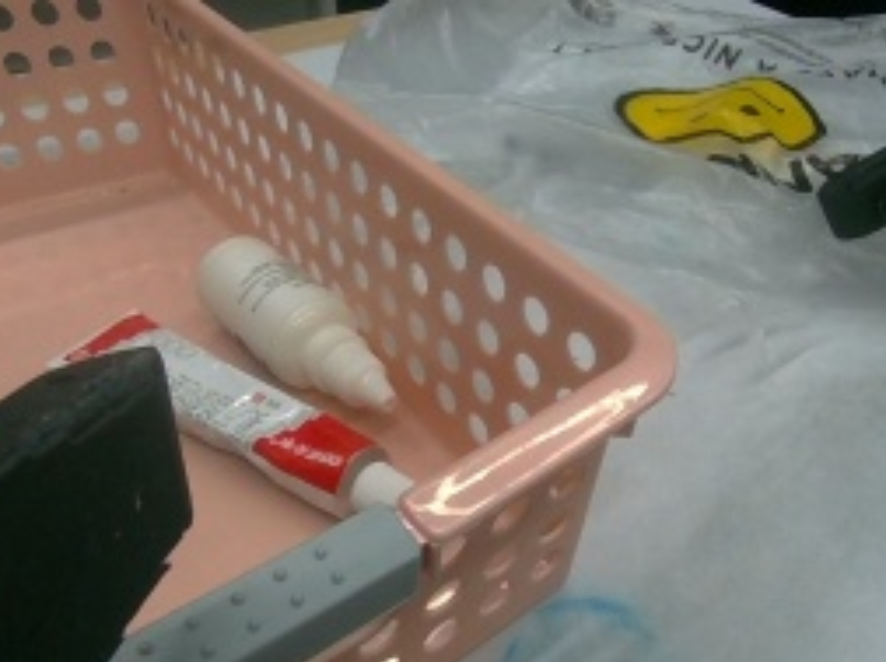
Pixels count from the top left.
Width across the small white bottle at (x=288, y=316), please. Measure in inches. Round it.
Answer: 1 inch
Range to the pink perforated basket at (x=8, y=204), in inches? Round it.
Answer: 12 inches
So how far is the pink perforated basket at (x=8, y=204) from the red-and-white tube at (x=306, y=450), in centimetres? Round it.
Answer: 19 centimetres
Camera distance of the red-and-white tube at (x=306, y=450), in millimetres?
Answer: 202 millimetres
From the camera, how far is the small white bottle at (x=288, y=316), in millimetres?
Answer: 225 millimetres
